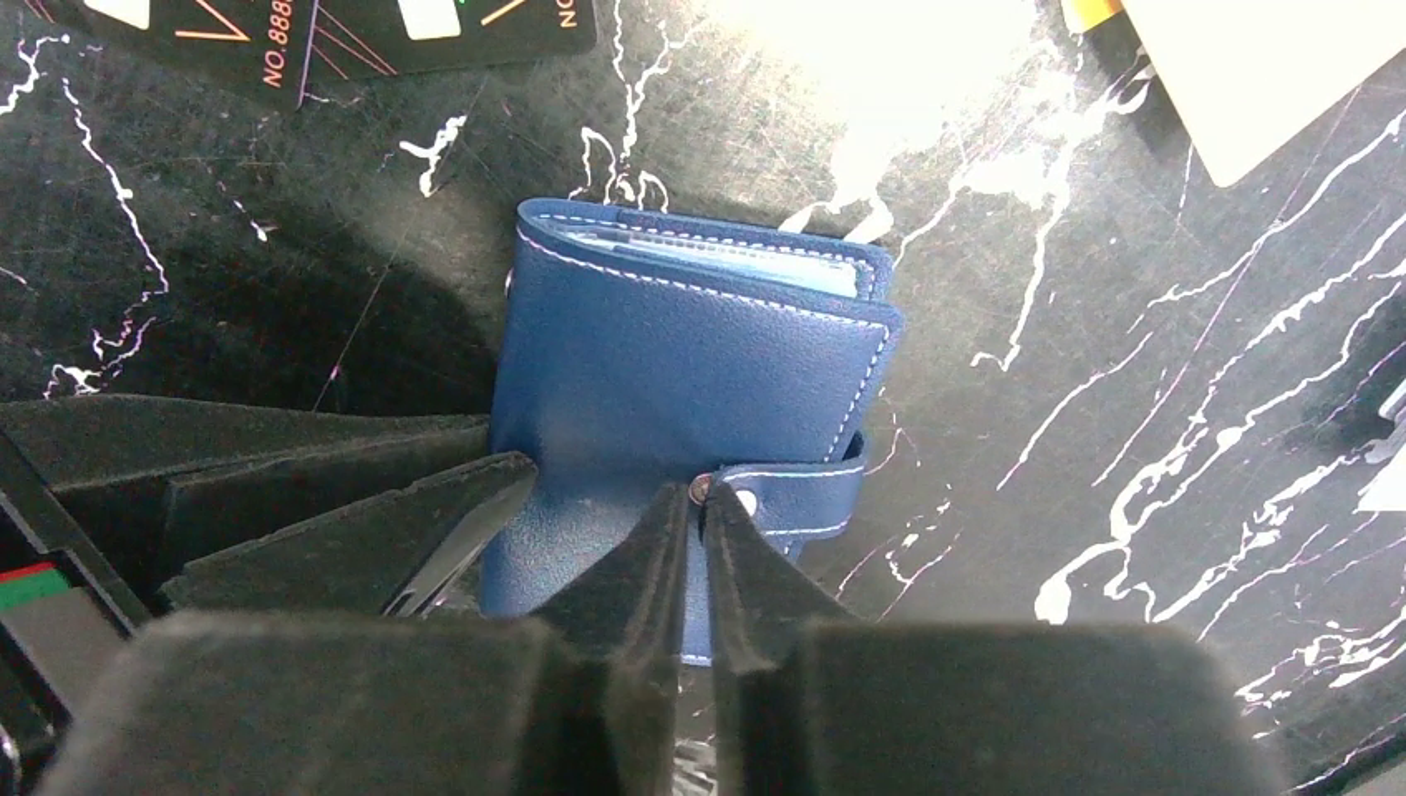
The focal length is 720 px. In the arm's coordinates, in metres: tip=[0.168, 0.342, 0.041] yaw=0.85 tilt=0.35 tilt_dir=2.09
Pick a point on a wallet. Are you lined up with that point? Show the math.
Wallet: pixel (700, 339)
Where the gripper would land: (691, 477)
Error right in the picture ≈ 0.002 m
Error up in the picture ≈ 0.034 m
Picture right, in the arm's axes = (cos(yaw), sin(yaw)) = (cos(0.85), sin(0.85)) = (0.660, 0.751)
Picture up, in the arm's axes = (-sin(yaw), cos(yaw)) = (-0.751, 0.660)
Move = error right * picture right + error up * picture up = 0.002 * (0.660, 0.751) + 0.034 * (-0.751, 0.660) = (-0.024, 0.024) m
Goal = tip + move = (0.168, 0.342) + (-0.024, 0.024) = (0.144, 0.366) m
Length of the move = sqrt((-0.024)^2 + 0.024^2) = 0.034 m
Lined up (within 0.02 m)? 0.034 >= 0.02, so no
